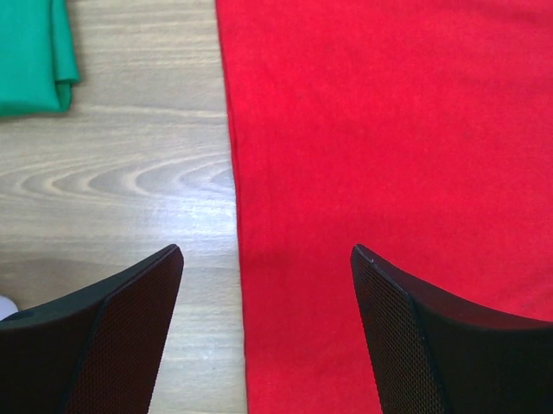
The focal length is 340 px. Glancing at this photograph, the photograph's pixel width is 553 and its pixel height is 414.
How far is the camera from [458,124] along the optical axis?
0.816ft

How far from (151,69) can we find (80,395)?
0.786ft

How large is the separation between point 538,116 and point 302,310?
22.6cm

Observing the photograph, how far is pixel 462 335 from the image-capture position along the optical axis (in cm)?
6.1

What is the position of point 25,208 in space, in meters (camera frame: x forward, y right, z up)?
(0.251, -0.191, 0.003)

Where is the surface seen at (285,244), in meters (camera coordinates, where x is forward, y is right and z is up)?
(0.246, 0.005, -0.024)

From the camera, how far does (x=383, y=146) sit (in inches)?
9.79

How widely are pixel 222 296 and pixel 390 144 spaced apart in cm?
16.6

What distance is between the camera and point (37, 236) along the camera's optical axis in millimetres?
250

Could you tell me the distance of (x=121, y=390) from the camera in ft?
0.309

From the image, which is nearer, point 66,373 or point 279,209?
point 66,373

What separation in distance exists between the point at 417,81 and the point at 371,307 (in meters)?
0.198

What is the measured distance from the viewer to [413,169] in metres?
0.247

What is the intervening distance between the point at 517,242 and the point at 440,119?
0.346 ft

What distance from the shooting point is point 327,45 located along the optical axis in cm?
25.4

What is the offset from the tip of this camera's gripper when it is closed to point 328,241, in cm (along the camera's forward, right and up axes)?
(9.6, 4.2, -0.6)

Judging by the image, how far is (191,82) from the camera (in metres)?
0.254

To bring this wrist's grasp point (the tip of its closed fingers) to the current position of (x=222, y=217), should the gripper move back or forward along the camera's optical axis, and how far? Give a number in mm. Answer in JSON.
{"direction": "forward", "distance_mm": 99}

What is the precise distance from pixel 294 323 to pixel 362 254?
126 mm

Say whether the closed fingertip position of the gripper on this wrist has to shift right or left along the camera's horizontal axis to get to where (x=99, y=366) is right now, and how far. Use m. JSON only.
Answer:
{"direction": "left", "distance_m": 0.039}

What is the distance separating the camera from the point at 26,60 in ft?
0.765

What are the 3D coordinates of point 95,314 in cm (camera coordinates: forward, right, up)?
(8.1, -4.4, -2.5)

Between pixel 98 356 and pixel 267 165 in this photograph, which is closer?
pixel 98 356

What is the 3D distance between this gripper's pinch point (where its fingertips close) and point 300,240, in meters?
0.099

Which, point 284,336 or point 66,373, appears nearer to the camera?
point 66,373
